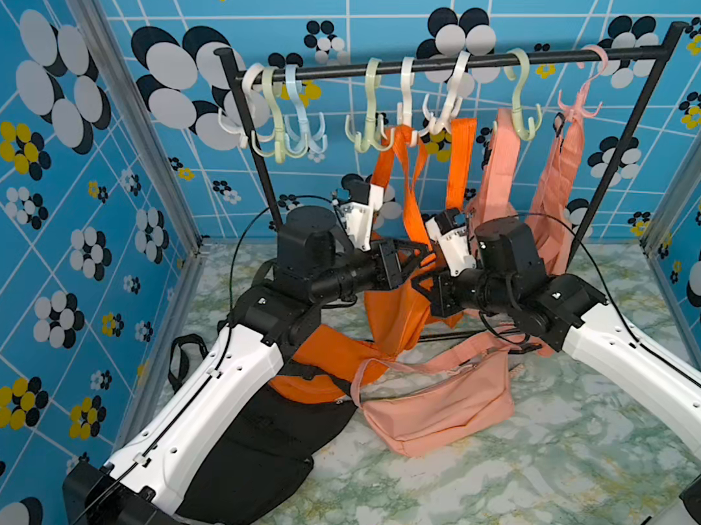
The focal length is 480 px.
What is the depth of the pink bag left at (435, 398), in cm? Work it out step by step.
Opposite edges: (360, 413), (510, 382)
Actual size ≈ 28.7 cm
Apparent size = √((510 - 360)² + (413 - 382)²) = 153 px
Depth = focal length × actual size / apparent size = 480 × 28.7 / 153 = 90.0 cm
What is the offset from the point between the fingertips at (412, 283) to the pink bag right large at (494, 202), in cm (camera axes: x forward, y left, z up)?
2.4, -13.6, 13.3
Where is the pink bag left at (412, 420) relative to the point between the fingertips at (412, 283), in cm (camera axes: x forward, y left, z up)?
11.5, -0.5, -25.2
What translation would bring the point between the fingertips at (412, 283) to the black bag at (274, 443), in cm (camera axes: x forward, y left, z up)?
11.9, 24.8, -29.5
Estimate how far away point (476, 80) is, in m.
0.953
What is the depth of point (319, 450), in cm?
89.2
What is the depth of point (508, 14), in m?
0.861
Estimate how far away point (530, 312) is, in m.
0.556
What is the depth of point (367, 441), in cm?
89.6
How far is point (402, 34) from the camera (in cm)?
88.6
